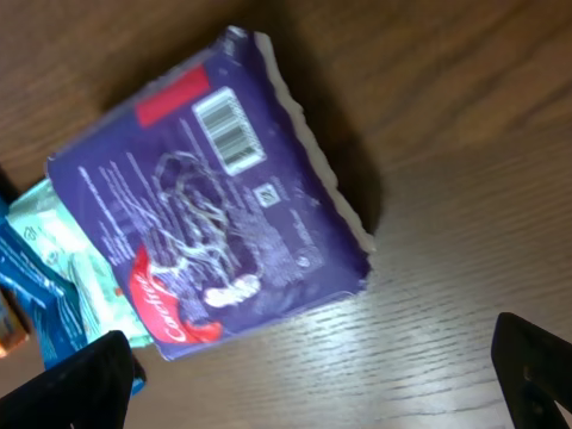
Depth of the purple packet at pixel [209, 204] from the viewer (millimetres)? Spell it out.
One hundred seventy-four millimetres.
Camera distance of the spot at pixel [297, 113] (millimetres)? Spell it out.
One hundred seventy-seven millimetres.
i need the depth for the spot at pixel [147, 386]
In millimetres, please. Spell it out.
Three hundred one millimetres.
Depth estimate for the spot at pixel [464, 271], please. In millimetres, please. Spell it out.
Two hundred fourteen millimetres.
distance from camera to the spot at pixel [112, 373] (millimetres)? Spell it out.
Ninety-four millimetres.
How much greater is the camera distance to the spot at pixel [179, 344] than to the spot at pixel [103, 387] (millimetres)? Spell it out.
One hundred seventeen millimetres.
